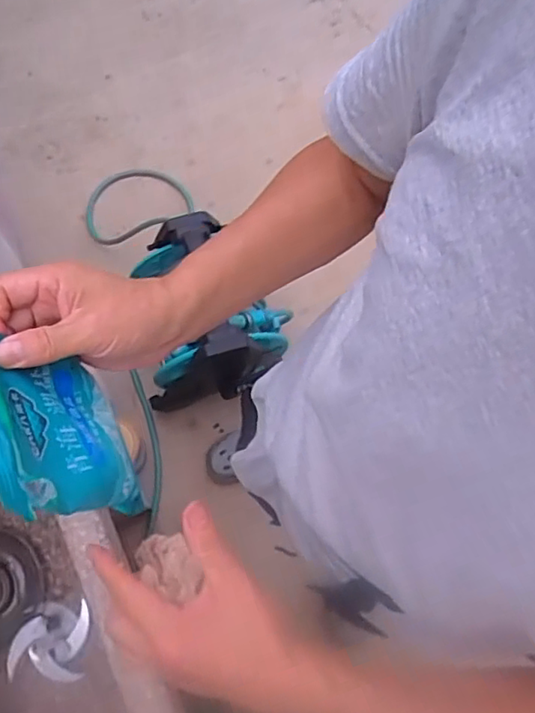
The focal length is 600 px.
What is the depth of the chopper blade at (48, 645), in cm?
79.3
